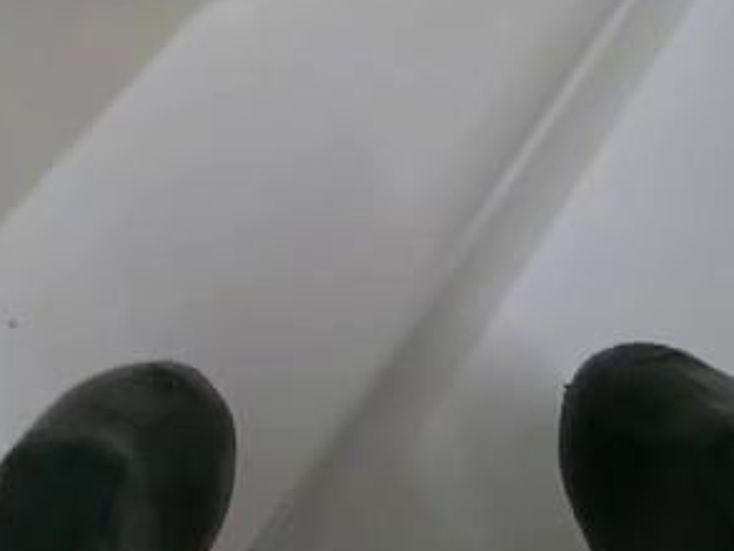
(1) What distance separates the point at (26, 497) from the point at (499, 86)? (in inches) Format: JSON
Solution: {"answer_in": 4.2}
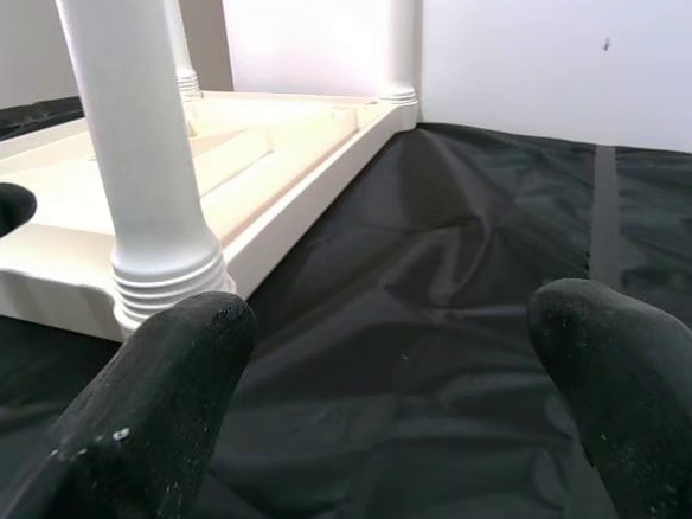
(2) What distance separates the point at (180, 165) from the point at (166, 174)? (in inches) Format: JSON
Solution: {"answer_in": 0.3}
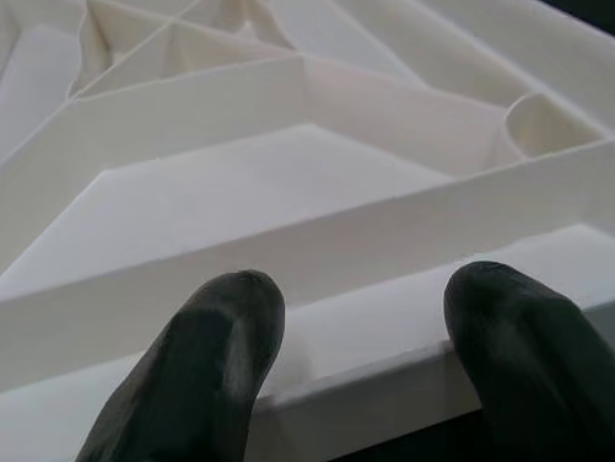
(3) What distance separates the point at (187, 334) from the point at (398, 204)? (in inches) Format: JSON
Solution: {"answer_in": 3.1}
